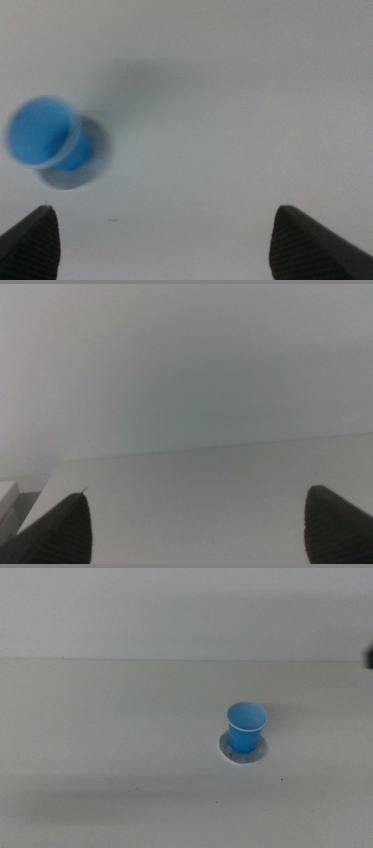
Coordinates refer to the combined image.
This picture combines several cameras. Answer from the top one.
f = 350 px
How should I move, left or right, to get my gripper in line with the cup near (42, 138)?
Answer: Left, judging by the image.
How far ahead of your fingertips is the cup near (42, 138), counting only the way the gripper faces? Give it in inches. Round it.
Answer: Looks like 10 inches.
